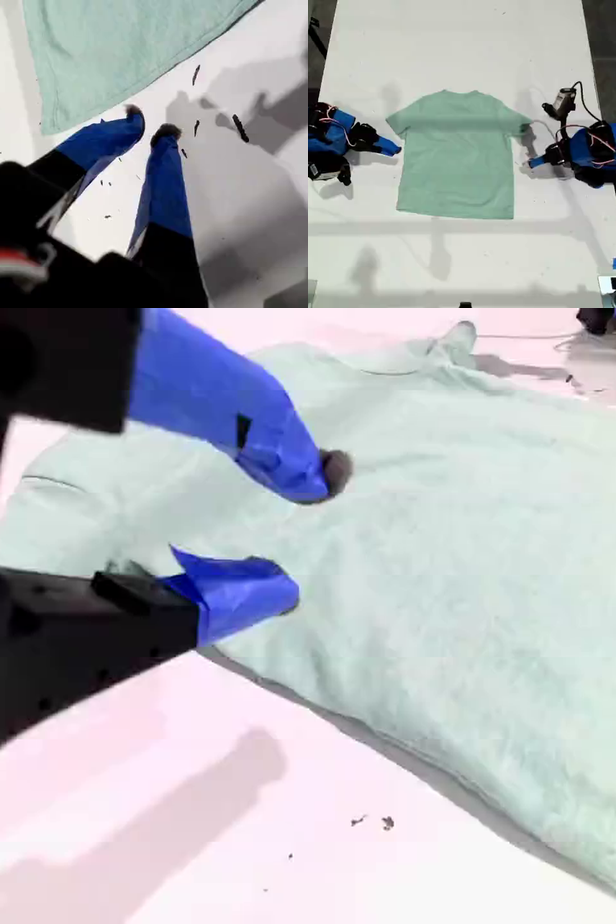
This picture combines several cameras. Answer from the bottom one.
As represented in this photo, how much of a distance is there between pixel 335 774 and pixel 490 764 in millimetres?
40

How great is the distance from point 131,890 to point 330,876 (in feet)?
0.140

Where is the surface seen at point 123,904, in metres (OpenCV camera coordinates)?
(-0.039, 0.067, 0.123)

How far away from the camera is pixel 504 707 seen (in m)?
0.153

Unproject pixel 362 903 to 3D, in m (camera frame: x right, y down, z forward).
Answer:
(0.012, 0.068, 0.122)

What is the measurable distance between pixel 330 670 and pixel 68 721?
0.072 meters

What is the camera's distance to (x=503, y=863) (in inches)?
4.96

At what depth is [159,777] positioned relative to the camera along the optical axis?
0.467ft

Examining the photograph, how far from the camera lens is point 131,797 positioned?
0.139 metres

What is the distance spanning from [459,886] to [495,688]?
59 mm

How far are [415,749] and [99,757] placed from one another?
0.081 meters

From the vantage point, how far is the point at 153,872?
127 mm

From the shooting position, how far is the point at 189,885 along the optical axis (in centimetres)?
12.5

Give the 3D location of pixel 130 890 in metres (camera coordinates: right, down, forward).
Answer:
(-0.038, 0.065, 0.125)

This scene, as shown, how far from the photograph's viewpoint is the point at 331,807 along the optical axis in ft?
0.444

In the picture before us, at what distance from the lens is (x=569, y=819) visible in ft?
0.432

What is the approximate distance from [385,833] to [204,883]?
42 millimetres

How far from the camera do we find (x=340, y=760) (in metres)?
0.144
